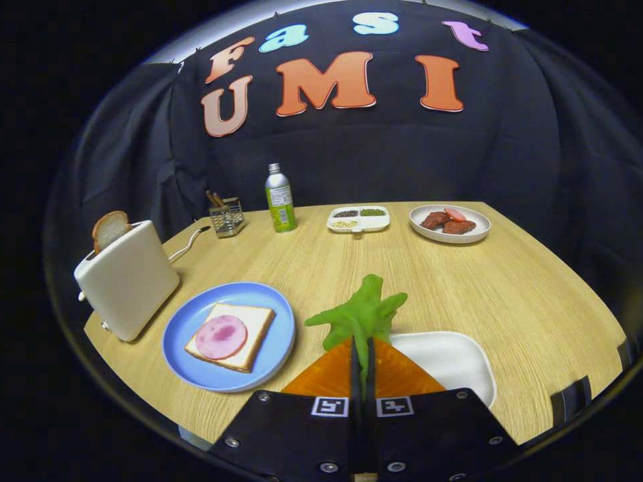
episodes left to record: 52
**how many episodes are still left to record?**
52 episodes

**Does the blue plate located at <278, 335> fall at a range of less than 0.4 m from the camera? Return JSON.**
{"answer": true}

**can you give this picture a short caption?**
robot gripper at a table of food

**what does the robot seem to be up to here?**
making a sandwich

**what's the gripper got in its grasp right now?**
a green lettuce leaf

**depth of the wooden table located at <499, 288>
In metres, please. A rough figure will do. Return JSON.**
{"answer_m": 0.25}

